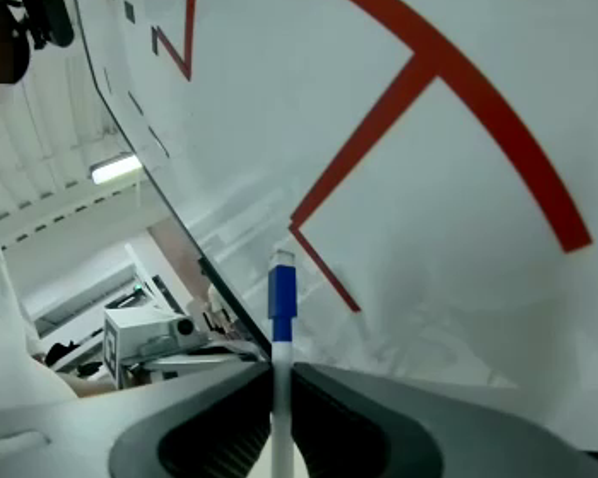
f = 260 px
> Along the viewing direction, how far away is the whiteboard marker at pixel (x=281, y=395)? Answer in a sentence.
It's 11.0 cm away.
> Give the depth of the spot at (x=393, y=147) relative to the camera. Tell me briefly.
Roughly 9.6 cm.
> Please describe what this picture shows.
A gripper holds a white and blue pen-like object in front of a glossy white surface bearing red lines, with a cluttered room and a lit ceiling lamp visible to the left.
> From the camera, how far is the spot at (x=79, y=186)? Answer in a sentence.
That's 206.6 cm.
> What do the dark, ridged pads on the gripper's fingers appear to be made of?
Black rubber or soft plastic
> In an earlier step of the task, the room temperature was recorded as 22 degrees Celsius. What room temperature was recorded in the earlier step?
The recorded room temperature was 22 degrees Celsius.
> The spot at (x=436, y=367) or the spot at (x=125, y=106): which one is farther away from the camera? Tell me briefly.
Looks like the spot at (x=125, y=106).
